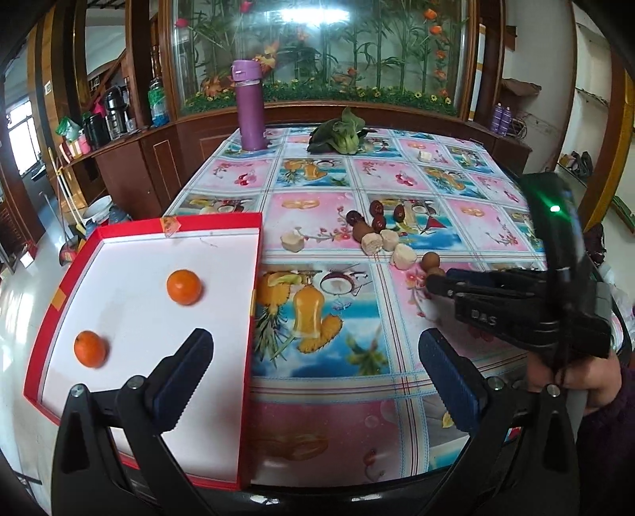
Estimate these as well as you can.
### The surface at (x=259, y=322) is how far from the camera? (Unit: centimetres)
21.0 centimetres

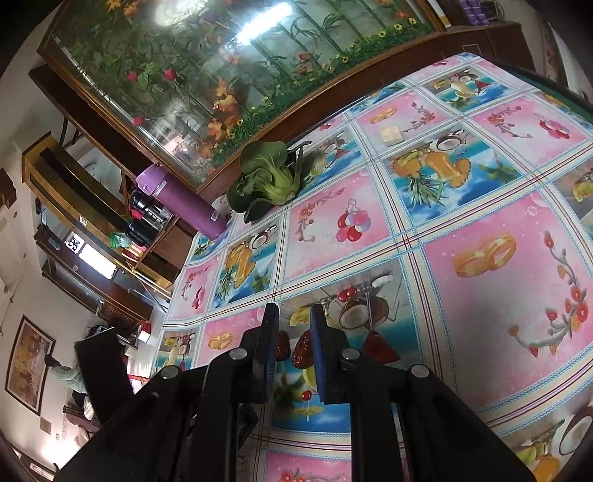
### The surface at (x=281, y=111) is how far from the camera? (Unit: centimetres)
104.9 centimetres

